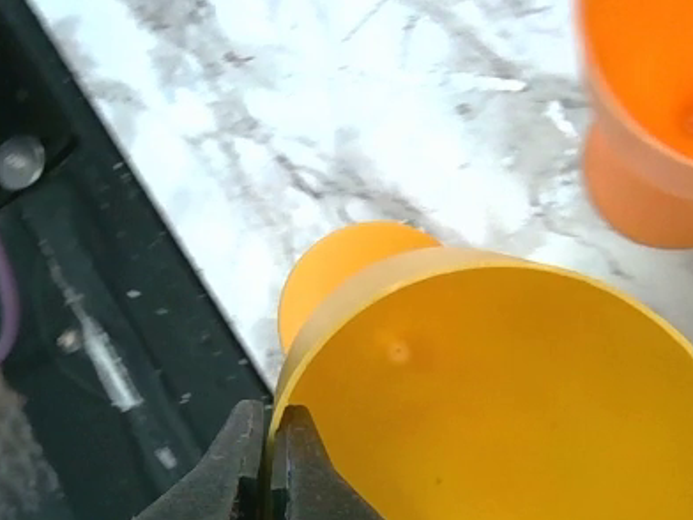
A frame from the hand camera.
Operator: Need depth of the spot at 292,22 from the camera.
Robot: 0.380 m
Operator: Give me the range from the camera to the spot at 149,351.
Robot: 0.383 m
Operator: How far does the spot at 541,282 lie from the point of view of this shot?
Robot: 0.164 m
Operator: How big is the depth gap between the spot at 119,25 and the spot at 533,407?
Robot: 0.233 m
Operator: How far into the scene is the spot at 600,48, counting from the camera?
Robot: 0.198 m
Operator: Depth reading at the spot at 681,186?
Robot: 0.187 m
